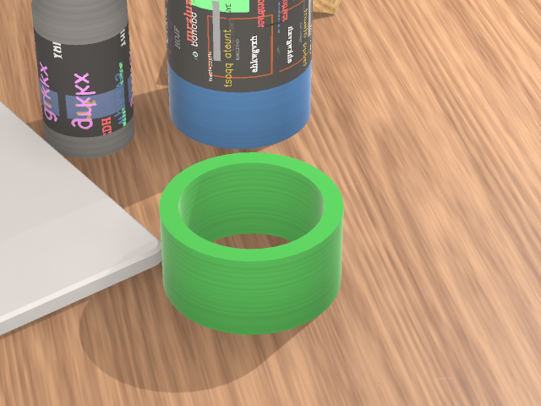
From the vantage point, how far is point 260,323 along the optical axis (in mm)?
798

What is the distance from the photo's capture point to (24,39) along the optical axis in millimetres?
1044

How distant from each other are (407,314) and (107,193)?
19.7 centimetres

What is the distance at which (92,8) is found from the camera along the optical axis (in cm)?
87.8

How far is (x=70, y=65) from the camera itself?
2.929 ft

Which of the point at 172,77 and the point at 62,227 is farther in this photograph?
the point at 172,77

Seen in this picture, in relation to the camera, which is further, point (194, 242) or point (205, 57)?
point (205, 57)

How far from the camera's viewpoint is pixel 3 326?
0.797 m

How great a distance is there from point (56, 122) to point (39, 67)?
0.034 meters

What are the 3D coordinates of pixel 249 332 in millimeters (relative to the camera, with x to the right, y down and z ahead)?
(-11, 67, 801)

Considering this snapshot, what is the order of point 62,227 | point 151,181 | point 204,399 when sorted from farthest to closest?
1. point 151,181
2. point 62,227
3. point 204,399

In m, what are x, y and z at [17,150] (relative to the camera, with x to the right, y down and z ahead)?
(-0.148, -0.030, 0.915)

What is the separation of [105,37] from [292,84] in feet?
0.384

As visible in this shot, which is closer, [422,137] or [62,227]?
[62,227]

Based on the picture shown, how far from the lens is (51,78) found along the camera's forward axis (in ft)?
2.965

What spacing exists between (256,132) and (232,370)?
199 mm

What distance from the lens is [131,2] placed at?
108.5cm

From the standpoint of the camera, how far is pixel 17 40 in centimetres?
104.3

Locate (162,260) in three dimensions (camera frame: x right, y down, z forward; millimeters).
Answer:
(-57, 30, 821)

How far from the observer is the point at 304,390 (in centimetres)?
76.8

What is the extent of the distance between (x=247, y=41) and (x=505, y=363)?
0.799 ft

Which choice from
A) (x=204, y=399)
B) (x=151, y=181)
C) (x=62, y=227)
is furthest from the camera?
(x=151, y=181)

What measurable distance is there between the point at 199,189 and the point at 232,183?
2.1 centimetres
